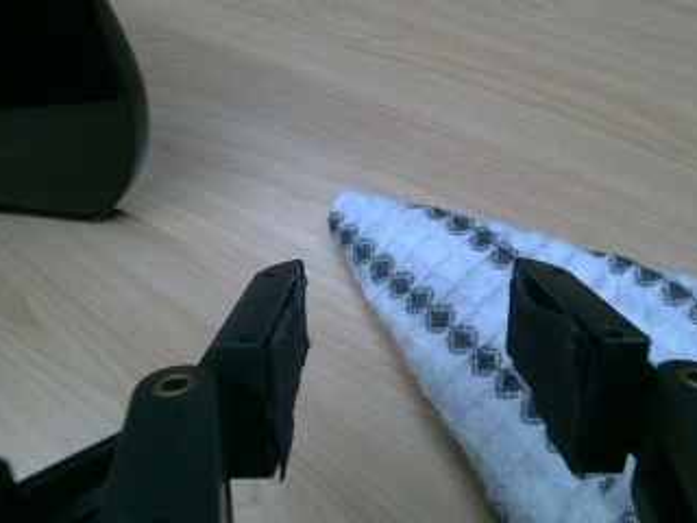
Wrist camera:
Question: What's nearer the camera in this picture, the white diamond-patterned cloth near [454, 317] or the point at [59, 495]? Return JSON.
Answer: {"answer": "point at [59, 495]"}

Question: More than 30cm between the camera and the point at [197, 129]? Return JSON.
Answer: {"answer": false}

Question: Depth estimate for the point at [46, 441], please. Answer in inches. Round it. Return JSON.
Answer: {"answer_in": 7}

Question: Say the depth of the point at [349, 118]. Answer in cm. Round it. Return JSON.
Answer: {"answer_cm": 24}

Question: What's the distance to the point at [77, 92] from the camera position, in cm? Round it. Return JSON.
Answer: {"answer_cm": 17}

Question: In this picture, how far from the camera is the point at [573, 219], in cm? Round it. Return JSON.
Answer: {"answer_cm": 20}

